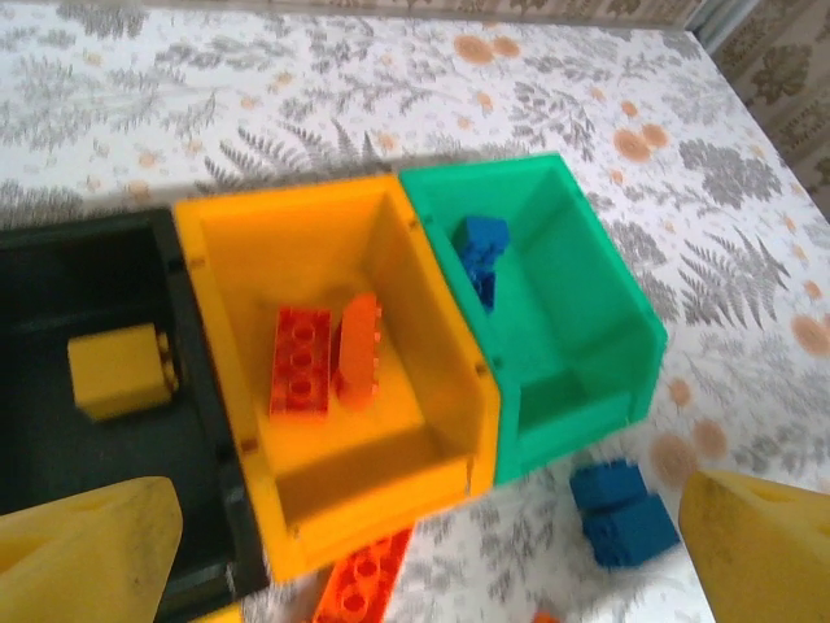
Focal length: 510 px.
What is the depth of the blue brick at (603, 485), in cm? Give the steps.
Physical size ≈ 4.2 cm
Edges: (573, 496), (640, 473)
Size in the image = √((640 − 573)² + (496 − 473)²) = 71 px
Depth = focal length × physical size / size in the image = 510 × 4.2 / 71 = 30.2 cm
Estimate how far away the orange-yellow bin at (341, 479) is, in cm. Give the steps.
Physical size ≈ 18.1 cm
Edges: (301, 189), (398, 529)
Size in the image = √((398 − 301)² + (529 − 189)²) = 354 px
Depth = focal length × physical size / size in the image = 510 × 18.1 / 354 = 26.1 cm
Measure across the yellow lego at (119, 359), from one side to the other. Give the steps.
Physical size ≈ 4.3 cm
Edges: (114, 330), (129, 410)
Size in the image = √((129 − 114)² + (410 − 330)²) = 81 px
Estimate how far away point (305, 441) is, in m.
0.284
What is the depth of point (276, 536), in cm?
21.5
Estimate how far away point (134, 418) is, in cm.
26.5
